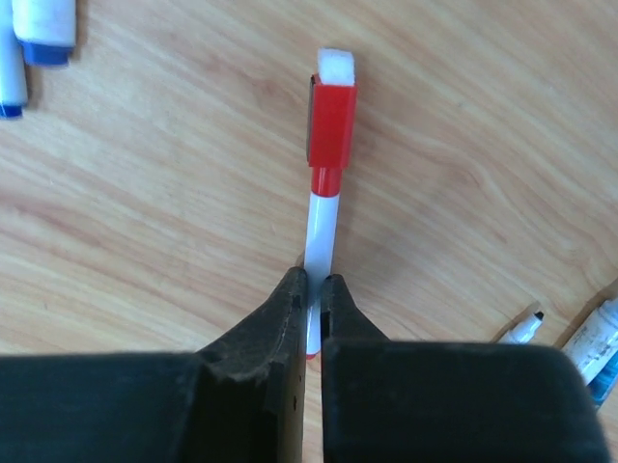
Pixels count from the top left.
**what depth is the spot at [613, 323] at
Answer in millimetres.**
Maybe 145 mm.

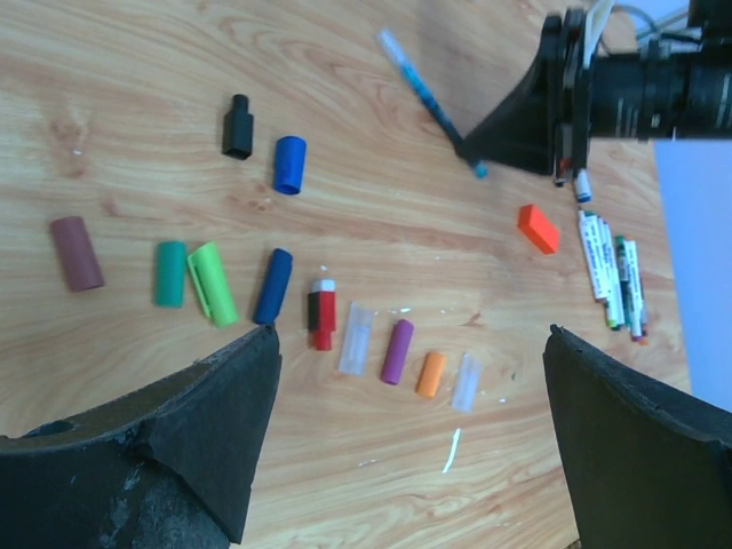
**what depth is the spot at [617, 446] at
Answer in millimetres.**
Maybe 92 mm.

